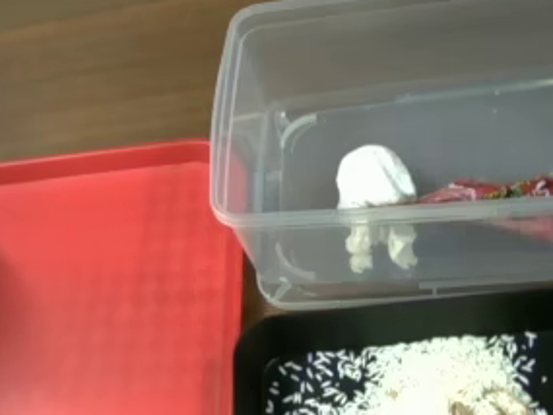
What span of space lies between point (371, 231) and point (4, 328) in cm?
27.9

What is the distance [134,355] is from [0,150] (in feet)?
0.849

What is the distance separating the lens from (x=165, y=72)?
579mm

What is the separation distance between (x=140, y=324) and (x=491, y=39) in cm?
31.7

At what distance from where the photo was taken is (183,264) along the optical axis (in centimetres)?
45.3

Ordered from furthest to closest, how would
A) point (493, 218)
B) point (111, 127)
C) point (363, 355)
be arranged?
point (111, 127) > point (363, 355) > point (493, 218)

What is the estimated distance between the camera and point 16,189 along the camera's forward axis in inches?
20.69

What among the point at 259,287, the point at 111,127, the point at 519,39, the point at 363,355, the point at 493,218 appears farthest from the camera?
the point at 111,127

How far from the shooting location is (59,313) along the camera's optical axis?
44.8 centimetres

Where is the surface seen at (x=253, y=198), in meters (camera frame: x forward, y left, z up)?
(0.427, 0.016, 0.005)

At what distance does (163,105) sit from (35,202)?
5.40 inches

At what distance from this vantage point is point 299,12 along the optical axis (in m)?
0.436

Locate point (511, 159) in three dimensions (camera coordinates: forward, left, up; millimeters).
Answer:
(453, -166, 33)

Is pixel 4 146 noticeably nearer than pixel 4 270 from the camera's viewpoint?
No

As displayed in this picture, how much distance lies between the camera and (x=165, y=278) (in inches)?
17.69

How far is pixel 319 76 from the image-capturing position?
48.7 cm

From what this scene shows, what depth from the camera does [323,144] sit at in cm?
49.2

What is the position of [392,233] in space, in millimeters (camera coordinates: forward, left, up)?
(355, -65, -15)

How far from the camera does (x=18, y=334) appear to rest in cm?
44.5

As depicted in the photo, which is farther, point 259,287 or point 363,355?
point 259,287

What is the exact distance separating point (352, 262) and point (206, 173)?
15.9 cm

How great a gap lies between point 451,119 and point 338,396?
23.0 cm

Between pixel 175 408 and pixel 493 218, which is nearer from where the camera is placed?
pixel 493 218
